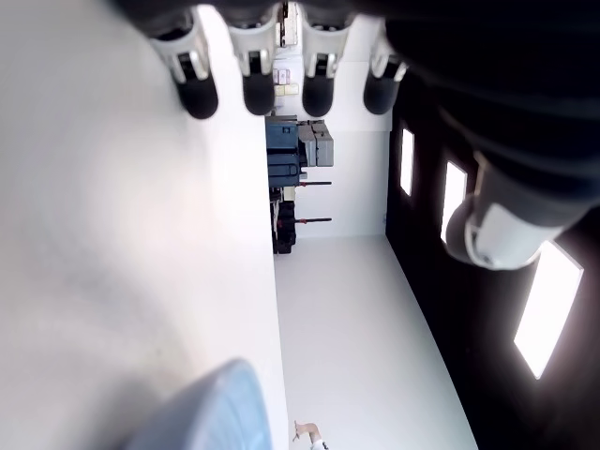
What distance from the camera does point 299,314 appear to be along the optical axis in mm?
3716

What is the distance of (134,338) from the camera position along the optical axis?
0.09 m

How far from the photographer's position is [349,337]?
136.45 inches

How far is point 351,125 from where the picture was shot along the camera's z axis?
4.34m

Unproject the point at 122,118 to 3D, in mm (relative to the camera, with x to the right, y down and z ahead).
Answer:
(-42, -27, 82)

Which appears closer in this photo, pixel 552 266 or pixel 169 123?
pixel 169 123

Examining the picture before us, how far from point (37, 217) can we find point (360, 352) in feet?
11.40

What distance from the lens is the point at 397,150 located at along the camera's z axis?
4.35 m

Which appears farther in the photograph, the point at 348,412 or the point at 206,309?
the point at 348,412

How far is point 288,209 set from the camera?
4.88m

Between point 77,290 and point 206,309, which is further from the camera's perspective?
point 206,309

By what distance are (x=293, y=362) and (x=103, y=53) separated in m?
3.34

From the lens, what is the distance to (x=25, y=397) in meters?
0.04

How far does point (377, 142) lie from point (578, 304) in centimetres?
308.9

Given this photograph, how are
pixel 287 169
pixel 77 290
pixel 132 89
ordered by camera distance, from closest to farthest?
pixel 77 290 → pixel 132 89 → pixel 287 169

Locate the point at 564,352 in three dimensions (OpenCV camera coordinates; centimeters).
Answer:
(161.2, 73.2, 181.6)

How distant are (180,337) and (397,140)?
4448mm

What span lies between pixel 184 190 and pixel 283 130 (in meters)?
3.83

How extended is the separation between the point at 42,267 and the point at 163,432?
3.3 centimetres

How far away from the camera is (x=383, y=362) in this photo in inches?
125.90

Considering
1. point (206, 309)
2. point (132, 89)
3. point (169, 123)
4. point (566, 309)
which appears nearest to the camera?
point (132, 89)

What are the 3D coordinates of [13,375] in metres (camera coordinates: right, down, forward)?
(-0.041, 0.021, 0.040)

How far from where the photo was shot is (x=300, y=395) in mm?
2913
